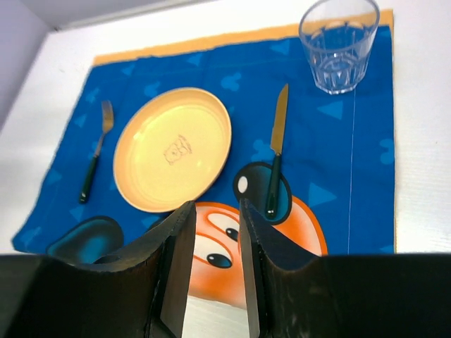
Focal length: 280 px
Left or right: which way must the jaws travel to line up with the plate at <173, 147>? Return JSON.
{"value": "left"}
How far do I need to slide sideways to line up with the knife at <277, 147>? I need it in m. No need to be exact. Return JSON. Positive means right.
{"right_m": 0.07}
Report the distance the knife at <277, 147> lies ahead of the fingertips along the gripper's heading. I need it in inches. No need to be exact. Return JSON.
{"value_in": 7}
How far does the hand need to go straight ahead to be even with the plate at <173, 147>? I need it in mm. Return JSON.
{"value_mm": 223}
